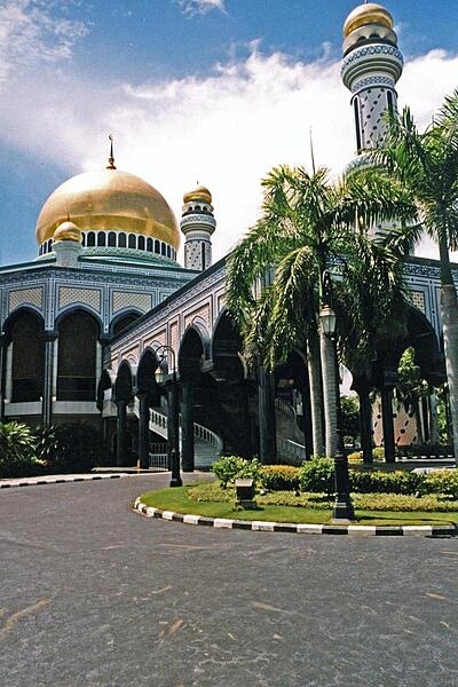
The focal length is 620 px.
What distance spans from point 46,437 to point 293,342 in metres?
19.9

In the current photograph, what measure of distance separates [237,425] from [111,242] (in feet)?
74.0

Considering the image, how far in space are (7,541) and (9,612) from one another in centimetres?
490

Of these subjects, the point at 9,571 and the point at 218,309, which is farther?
the point at 218,309

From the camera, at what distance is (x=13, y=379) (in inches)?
1708

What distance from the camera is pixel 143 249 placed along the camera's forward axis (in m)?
52.4

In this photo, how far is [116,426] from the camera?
140ft

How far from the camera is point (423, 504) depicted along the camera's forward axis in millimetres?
13031

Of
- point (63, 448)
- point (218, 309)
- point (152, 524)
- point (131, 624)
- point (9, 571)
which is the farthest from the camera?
point (63, 448)

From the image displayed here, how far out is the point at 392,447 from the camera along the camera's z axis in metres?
27.9

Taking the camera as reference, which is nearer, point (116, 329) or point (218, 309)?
point (218, 309)

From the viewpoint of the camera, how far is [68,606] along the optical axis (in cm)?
601

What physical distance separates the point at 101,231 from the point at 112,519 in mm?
41189

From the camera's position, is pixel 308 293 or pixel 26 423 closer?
pixel 308 293

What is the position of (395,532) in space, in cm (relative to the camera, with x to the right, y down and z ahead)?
(284, 323, 1058)

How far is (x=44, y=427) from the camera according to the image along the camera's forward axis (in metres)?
33.3

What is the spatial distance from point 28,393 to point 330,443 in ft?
102

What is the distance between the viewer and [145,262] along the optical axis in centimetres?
4984

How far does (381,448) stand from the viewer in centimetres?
4678

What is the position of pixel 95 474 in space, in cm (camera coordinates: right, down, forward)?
(-675, 663, 3134)

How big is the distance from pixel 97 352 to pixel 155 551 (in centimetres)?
3608

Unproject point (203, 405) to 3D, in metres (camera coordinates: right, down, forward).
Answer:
(-1.55, 3.75, 37.28)

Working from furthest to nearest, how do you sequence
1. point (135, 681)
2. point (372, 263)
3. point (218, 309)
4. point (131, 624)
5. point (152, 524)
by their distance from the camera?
point (218, 309) > point (372, 263) > point (152, 524) > point (131, 624) > point (135, 681)
